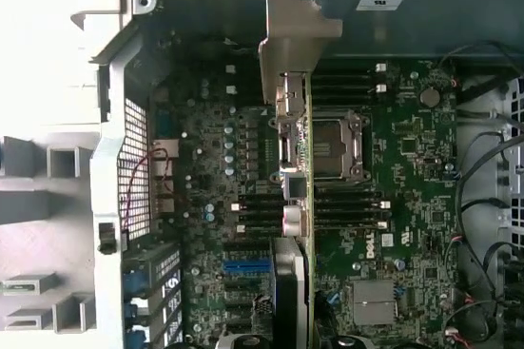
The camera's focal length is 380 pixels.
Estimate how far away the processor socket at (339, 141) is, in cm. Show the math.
Real size ≈ 6.9 cm
Endpoints: (339, 112), (341, 180)
Size in the image = √((341 − 339)² + (180 − 112)²) = 68 px
Depth = focal length × real size / size in the image = 380 × 6.9 / 68 = 38.6 cm
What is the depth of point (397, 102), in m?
0.383
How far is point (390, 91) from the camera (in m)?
0.383
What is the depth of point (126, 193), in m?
0.287
